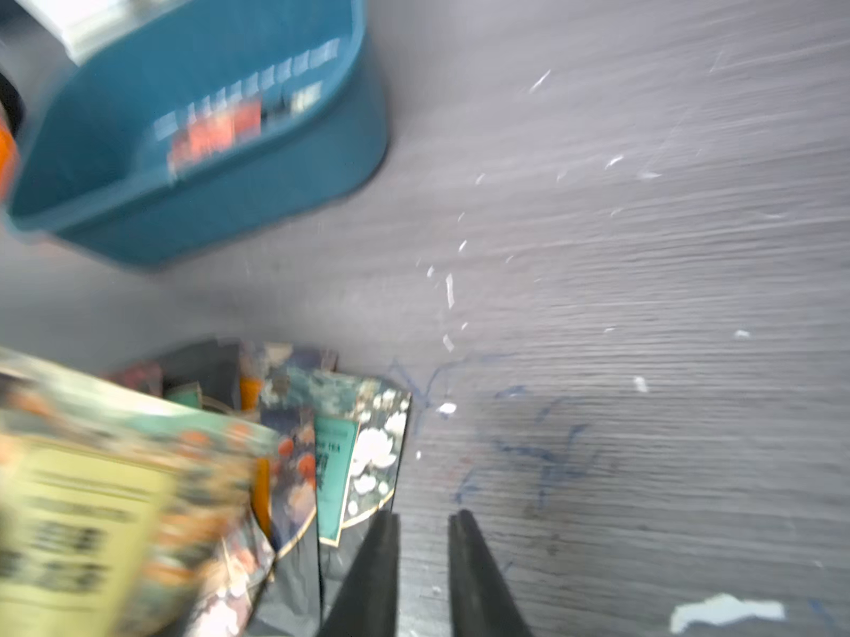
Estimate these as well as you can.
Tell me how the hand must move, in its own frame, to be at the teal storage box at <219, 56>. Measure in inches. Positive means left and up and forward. (6.4, 5.3, 10.2)
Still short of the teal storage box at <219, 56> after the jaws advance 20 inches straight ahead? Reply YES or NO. NO.
